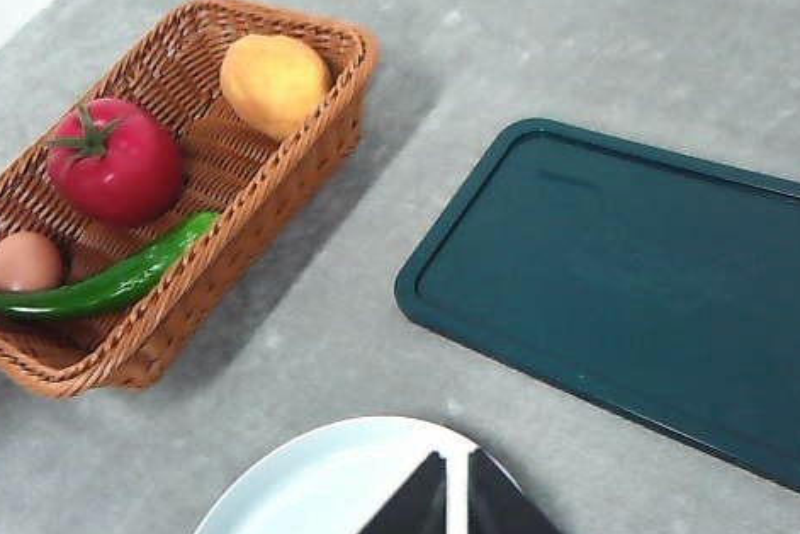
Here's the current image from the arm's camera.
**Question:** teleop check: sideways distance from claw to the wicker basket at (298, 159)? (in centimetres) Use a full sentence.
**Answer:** The lateral offset of the wicker basket at (298, 159) from the gripper fingertips is 9.2cm to the left.

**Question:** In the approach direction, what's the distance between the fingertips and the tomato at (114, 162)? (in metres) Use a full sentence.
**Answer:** The axial distance from the jaws to the tomato at (114, 162) is 0.382m.

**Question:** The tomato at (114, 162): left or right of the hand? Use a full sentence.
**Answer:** To line up with the tomato at (114, 162), the gripper must shift left.

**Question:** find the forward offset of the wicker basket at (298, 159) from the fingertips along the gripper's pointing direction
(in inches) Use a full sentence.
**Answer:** In the gripper's forward direction, the gap from the tips to the wicker basket at (298, 159) measures 13.7in.

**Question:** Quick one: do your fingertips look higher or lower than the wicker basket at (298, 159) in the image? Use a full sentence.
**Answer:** The fingertips are lower in the image.

